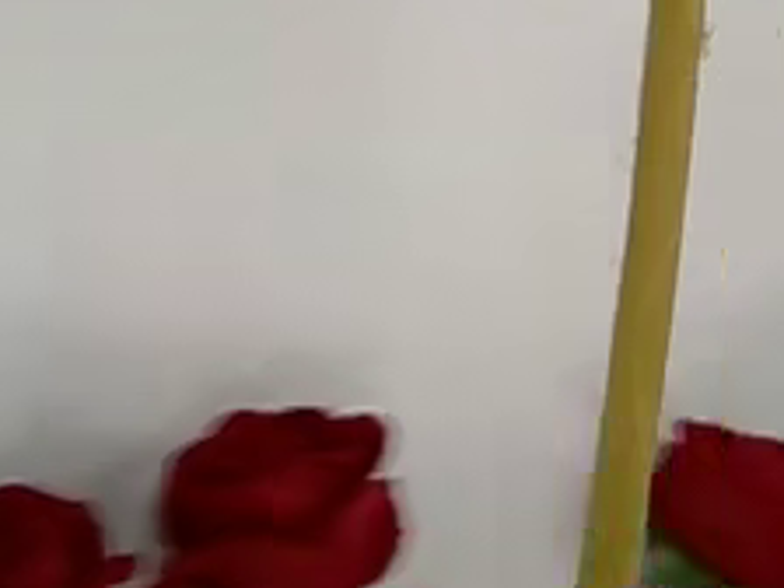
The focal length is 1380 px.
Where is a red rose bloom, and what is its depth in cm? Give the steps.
Location: (302, 523)
Opposite edges: (162, 528), (397, 528)
Apparent span = 397 − 162 = 235 px
Physical span ≈ 7.8 cm
Distance from the camera = focal length × physical span / apparent span = 1380 × 7.8 / 235 = 45.8 cm
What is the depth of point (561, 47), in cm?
64.0
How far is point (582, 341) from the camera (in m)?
0.61
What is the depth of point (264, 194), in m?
0.52
